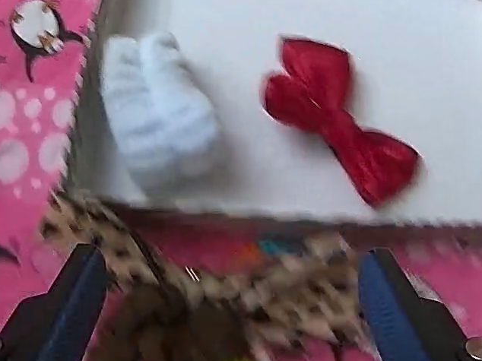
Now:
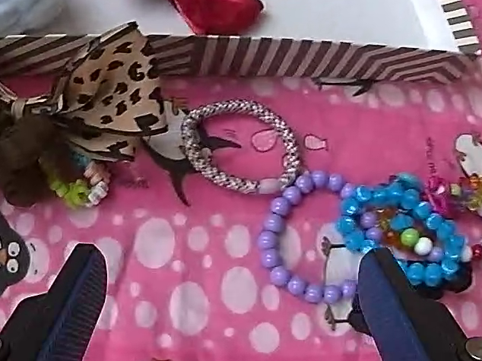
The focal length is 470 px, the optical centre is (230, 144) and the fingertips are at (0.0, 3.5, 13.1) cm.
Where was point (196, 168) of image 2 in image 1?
[359, 346]
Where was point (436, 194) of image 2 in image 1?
out of view
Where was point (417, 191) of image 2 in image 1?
out of view
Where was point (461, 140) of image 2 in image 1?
out of view
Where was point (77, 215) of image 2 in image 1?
out of view
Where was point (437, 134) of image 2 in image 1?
out of view
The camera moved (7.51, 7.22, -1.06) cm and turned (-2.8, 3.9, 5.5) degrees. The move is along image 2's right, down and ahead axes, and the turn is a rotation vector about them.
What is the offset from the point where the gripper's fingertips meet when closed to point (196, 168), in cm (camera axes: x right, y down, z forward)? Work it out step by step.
Match in image 1: (359, 346)
Lens distortion: too large to triangulate
Estimated depth ≈ 23.2 cm
Right of the camera = (x - centre x) × depth / focal length = (196 - 230) × 23.2 / 470 = -1.7 cm
Down from the camera = (y - centre y) × depth / focal length = (168 - 144) × 23.2 / 470 = 1.2 cm
Offset = (right, down, depth) - fingertips = (-1.7, 1.2, 23.2) - (0.0, 3.5, 13.1) = (-1.7, -2.3, 10.1) cm
If I closed now, would that point be between the fingertips? no
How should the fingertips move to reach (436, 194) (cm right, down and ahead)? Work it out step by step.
Match in image 1: out of view, so can't triangulate
Estimated depth ≈ 24.1 cm
Right of the camera ≈ 11.4 cm
Down from the camera ≈ 2.7 cm
Offset = (right, down, depth) - fingertips = (11.4, 2.7, 24.1) - (0.0, 3.5, 13.1) = (11.4, -0.8, 11.0) cm
If I closed now, would that point be between the fingertips? no
